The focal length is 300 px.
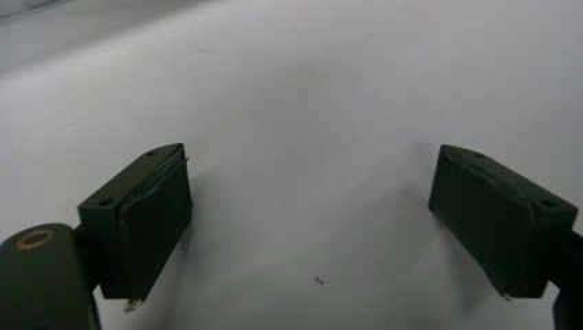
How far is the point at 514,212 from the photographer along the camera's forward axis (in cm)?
6.2

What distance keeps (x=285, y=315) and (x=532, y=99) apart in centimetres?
13.2

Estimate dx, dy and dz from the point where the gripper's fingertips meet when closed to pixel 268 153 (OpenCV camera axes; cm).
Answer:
(-1.8, -0.6, 0.1)

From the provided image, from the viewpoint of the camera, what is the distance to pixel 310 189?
0.107 m

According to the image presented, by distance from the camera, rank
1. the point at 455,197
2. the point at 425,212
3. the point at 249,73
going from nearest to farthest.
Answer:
the point at 455,197 < the point at 425,212 < the point at 249,73

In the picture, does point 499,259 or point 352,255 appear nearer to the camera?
point 499,259

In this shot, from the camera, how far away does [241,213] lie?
10.2 cm

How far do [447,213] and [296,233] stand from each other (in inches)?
1.84

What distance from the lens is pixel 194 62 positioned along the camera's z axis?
0.427 feet

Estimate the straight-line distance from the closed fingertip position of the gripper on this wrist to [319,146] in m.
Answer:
0.009

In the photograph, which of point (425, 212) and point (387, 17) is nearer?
point (425, 212)

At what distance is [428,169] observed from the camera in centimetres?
11.1

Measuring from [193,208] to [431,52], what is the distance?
122 millimetres

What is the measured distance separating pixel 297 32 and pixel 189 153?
76mm

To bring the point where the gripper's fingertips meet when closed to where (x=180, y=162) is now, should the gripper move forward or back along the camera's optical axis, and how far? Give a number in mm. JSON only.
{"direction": "back", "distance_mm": 26}

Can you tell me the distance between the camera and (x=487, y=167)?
0.074 m

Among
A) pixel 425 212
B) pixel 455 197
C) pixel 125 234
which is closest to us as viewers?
pixel 125 234

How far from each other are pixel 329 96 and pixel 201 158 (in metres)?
0.057

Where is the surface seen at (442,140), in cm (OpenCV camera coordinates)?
(5.9, -1.0, 11.6)

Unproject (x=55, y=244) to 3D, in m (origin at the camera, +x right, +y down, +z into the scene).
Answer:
(-0.047, 0.016, 0.058)

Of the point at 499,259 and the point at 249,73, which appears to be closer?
the point at 499,259

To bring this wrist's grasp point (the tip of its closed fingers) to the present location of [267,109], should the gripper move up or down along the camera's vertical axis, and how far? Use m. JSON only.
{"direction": "up", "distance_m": 0.025}

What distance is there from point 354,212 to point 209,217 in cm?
5.0

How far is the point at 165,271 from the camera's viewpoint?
0.094m

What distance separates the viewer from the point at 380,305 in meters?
0.091

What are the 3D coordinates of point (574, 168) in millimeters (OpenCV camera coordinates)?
(107, 1, 112)

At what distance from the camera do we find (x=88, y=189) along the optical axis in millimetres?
105
